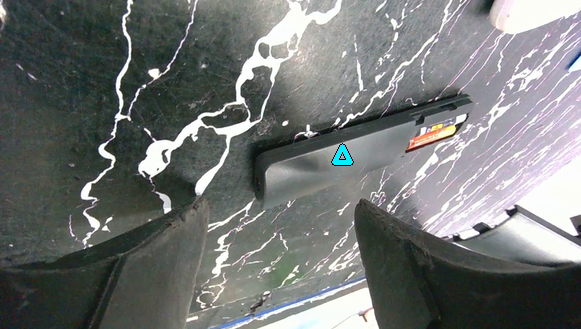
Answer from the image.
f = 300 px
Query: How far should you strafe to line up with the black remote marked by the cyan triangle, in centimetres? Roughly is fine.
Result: Right: 3 cm.
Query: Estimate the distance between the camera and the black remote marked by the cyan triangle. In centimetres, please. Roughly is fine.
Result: 16 cm.
